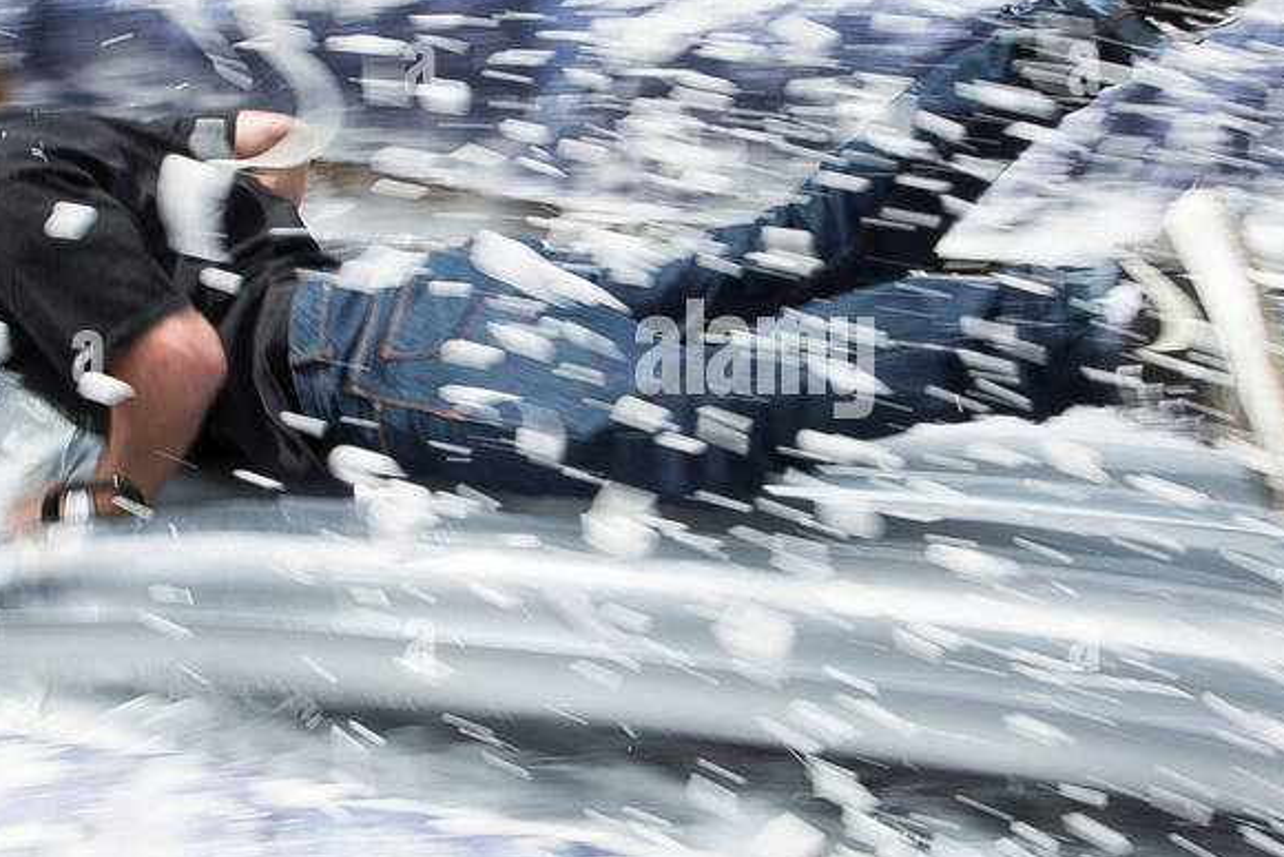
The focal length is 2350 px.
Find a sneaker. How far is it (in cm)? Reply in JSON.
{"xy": [1225, 346], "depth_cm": 207.7}
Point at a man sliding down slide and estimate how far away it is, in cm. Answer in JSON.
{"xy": [523, 326], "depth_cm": 211.7}
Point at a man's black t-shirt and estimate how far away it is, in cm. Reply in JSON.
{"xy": [122, 260], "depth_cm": 203.4}
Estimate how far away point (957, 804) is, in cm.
196.9
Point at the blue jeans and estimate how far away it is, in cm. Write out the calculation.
Pixel: (747, 302)
Edge pixels: (333, 441), (1154, 43)
Size in the image = sqrt((1154 - 333)**2 + (441 - 43)**2) = 912 px
Actual size ~ 82.4 cm
Depth = focal length * actual size / size in the image = 2350 * 82.4 / 912 = 212.3 cm
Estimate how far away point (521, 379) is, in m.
2.086
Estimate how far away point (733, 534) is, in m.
2.059
